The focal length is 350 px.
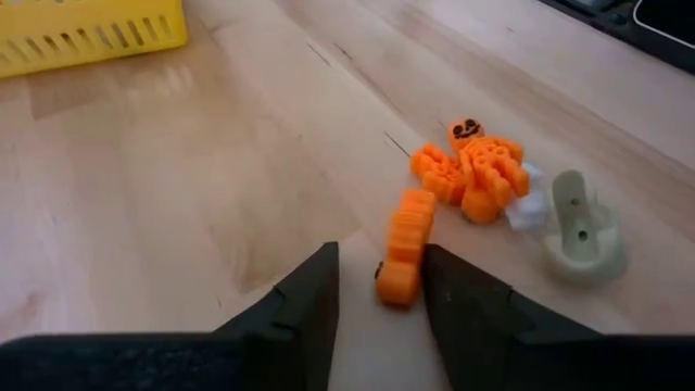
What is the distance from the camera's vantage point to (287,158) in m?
0.138

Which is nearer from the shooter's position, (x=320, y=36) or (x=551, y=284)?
(x=551, y=284)

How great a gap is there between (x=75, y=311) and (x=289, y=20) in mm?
175

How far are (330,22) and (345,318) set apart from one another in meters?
0.169

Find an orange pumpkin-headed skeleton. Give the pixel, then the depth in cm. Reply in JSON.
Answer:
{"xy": [477, 168], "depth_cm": 10.9}

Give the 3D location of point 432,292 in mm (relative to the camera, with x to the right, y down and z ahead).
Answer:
(22, 25, 95)

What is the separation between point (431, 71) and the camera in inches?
6.82

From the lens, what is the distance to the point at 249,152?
0.140m

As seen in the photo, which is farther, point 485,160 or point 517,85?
point 517,85

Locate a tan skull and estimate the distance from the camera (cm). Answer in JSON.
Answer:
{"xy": [582, 227], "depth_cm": 10.3}

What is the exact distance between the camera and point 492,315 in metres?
0.065

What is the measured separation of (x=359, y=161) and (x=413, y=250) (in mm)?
48

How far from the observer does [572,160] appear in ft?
0.455

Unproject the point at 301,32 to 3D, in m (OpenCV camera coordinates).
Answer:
(-0.027, -0.093, 0.194)

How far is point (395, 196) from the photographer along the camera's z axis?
0.419ft

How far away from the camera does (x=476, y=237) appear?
0.118m

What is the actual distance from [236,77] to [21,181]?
0.094 m

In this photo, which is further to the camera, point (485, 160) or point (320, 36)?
point (320, 36)

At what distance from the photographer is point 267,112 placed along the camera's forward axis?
154 mm

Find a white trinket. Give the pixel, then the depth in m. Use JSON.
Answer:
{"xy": [526, 209], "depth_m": 0.106}
